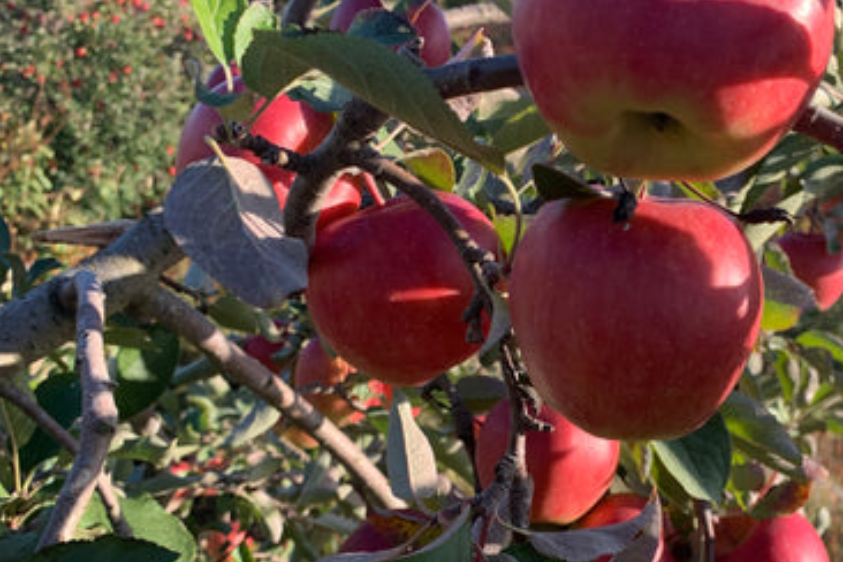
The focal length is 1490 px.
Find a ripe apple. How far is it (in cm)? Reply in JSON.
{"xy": [676, 17], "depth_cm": 35.1}
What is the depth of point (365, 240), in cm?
51.4
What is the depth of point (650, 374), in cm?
41.7
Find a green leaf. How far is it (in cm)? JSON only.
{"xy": [362, 81], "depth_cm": 39.3}
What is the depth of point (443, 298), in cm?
51.1
